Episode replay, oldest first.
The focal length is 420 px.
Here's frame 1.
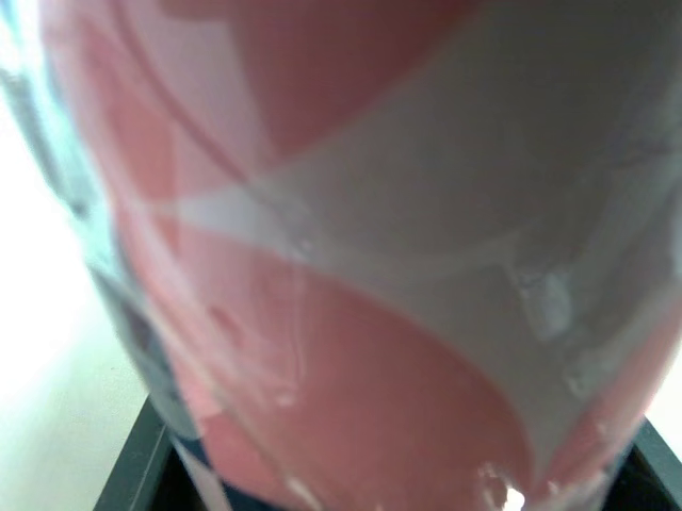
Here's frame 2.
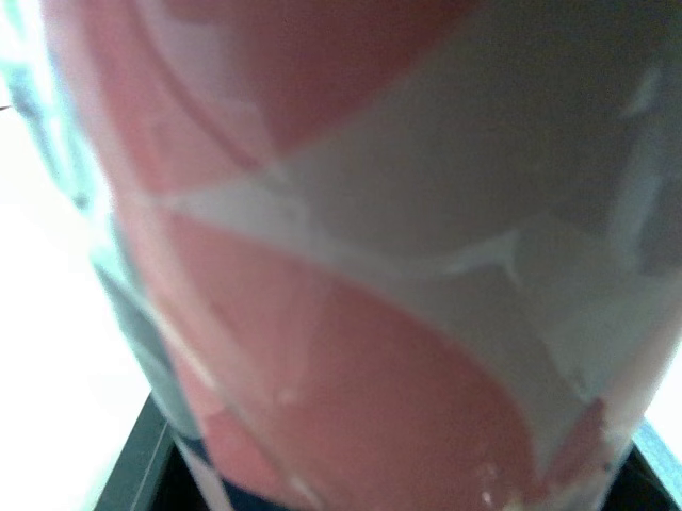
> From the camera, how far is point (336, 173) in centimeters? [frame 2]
Maybe 11.0 centimetres.
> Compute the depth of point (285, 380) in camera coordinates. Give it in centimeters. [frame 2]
About 9.3 centimetres from the camera.
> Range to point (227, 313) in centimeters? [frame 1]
7.9 centimetres from the camera.
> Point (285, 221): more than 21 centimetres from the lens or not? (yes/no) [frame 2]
no
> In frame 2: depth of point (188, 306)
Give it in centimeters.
Close to 10.3 centimetres.
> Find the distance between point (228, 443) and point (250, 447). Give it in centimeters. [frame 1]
roughly 0.3 centimetres
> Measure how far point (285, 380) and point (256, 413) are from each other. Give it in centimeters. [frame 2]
That's roughly 0.9 centimetres.
